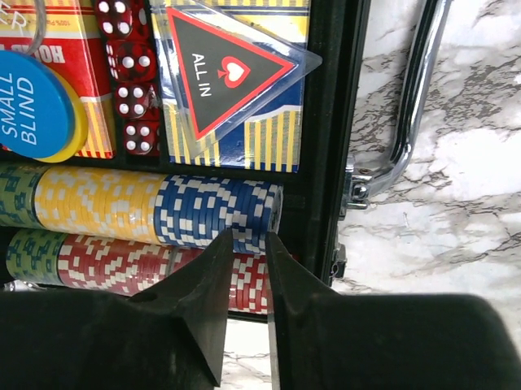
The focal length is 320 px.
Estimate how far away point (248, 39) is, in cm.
12.2
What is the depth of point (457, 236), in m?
0.189
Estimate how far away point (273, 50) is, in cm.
12.2
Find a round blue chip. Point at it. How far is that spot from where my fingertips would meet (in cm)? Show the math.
Where the fingertips would meet: pixel (249, 239), depth ≈ 14.9 cm
Round blue chip: pixel (37, 114), depth ≈ 14.9 cm
Ahead = object depth - fingertip depth = 14.9 - 14.9 = 0.0 cm
Right of the fingertips ≈ -10.0 cm
Down from the fingertips ≈ -5.9 cm
Total distance = √(ahead² + right² + down²) = √(0.0² + (-10.0)² + (-5.9)²) = 11.6 cm
